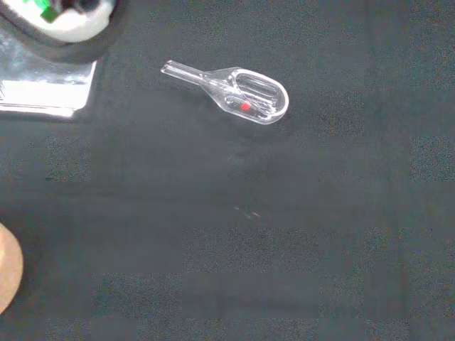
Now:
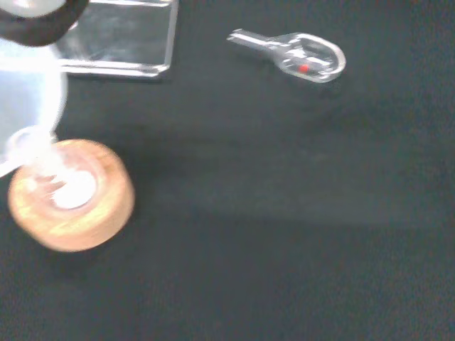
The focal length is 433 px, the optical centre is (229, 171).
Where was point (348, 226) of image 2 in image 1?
[285, 303]
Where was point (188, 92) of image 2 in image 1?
[108, 134]
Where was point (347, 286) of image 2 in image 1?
out of view
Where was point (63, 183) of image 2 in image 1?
out of view
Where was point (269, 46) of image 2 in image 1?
[206, 81]
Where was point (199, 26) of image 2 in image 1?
[128, 54]
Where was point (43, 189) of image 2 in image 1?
out of view
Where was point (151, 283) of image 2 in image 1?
out of view
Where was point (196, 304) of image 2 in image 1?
out of view
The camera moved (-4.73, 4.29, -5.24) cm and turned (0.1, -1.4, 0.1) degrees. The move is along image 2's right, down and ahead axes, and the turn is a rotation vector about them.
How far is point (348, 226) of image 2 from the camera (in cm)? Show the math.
Match in image 1: (285, 303)
Lens distortion: small
With the camera's turn undone = (285, 303) rotated by (-0.1, 1.4, -0.1) degrees = (296, 304)
Parallax in y = 304 - 226 = 78 px
Pixels from centre = 304 - 171 = 133 px
Depth = (focal length * move down - pixels from centre * move ahead) / parallax = (433 * 4.29 - 133 * (-5.24)) / 78 = (1857.57 - (-696.92)) / 78 = 2554.49 / 78 = 32.7 cm
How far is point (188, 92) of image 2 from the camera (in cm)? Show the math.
Match in image 1: (108, 134)
Lens distortion: small
With the camera's turn undone = (108, 134) rotated by (-0.1, 1.4, -0.1) degrees = (119, 135)
Parallax in x = 119 - 188 = -69 px
Pixels from centre = 119 - 229 = -110 px
Depth = (focal length * move right - pixels from centre * move ahead) / parallax = (433 * (-4.73) - (-110) * (-5.24)) / (-69) = (-2048.09 - 576.4) / (-69) = -2624.49 / (-69) = 38.0 cm
